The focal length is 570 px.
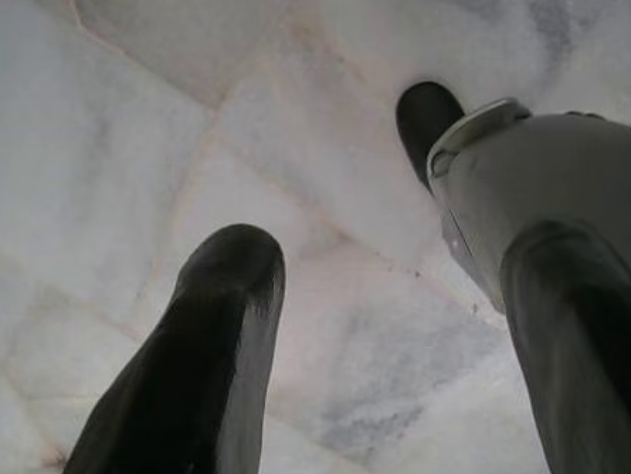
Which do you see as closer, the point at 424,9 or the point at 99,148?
the point at 424,9

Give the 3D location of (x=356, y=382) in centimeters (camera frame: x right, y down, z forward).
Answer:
(4.8, 16.7, 65.3)

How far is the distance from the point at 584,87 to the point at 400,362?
0.348 meters

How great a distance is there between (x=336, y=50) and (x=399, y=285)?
0.254 meters

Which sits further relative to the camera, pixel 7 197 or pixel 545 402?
pixel 7 197

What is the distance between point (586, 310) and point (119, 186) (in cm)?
61.7

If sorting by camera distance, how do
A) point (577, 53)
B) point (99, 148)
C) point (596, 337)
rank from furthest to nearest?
point (99, 148)
point (577, 53)
point (596, 337)

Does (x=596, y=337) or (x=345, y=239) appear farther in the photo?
(x=345, y=239)

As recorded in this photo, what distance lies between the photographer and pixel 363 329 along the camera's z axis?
63.7cm

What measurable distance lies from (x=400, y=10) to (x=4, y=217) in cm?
48.6

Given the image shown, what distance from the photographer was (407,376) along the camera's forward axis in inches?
25.30

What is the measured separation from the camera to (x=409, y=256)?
610 mm

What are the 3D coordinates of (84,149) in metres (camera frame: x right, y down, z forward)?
(-0.247, -0.093, 0.629)

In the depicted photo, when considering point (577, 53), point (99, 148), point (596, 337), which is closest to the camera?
point (596, 337)

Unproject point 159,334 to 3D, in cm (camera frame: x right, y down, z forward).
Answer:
(-1.8, 1.2, 6.9)

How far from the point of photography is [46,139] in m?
0.632

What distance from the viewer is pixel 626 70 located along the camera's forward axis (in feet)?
1.770

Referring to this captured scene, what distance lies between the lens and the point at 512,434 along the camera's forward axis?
2.106 feet

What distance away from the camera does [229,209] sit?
62.4cm

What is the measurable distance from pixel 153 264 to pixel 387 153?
0.287m

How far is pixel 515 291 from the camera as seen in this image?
95 millimetres

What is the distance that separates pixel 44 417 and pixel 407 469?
447 mm

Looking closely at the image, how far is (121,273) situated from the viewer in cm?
65.9
